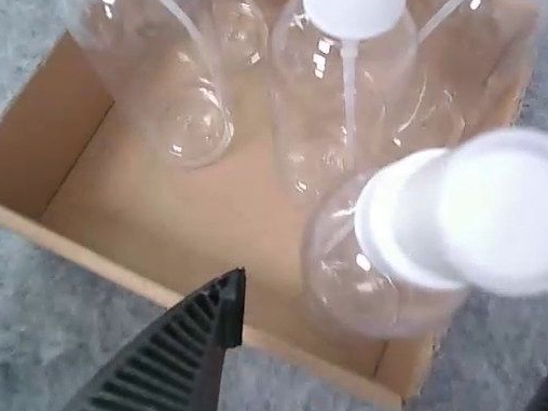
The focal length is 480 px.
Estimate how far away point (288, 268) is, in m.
0.20
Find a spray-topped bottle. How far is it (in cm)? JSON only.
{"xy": [342, 41], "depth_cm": 12.5}
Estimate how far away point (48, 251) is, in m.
0.20
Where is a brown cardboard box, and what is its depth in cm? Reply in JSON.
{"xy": [64, 174], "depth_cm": 21.0}
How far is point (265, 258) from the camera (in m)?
0.20
